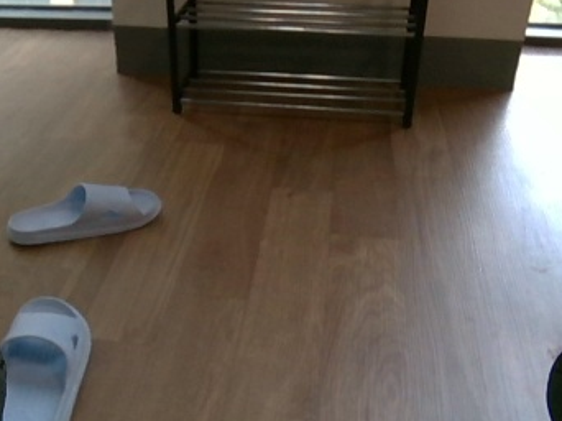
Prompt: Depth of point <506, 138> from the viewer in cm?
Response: 133.7 cm.

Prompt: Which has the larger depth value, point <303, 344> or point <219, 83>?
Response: Point <219, 83>.

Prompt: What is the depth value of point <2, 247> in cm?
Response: 95.8 cm.

